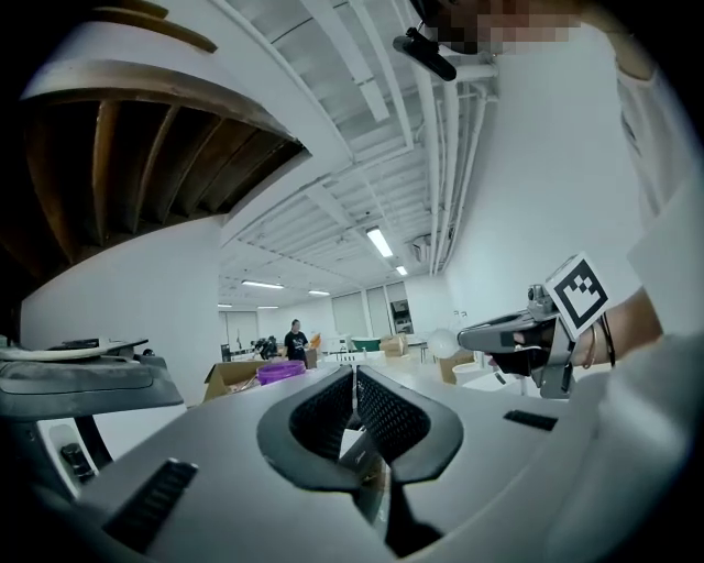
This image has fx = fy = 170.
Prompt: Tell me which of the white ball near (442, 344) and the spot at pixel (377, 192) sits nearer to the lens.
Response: white ball near (442, 344)

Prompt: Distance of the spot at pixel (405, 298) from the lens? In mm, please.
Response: 5217

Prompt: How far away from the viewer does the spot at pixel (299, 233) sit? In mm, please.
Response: 2598

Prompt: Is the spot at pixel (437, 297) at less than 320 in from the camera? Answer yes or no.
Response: yes

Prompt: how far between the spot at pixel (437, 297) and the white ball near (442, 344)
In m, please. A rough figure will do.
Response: 5.19

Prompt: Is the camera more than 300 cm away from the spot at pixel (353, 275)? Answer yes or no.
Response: yes

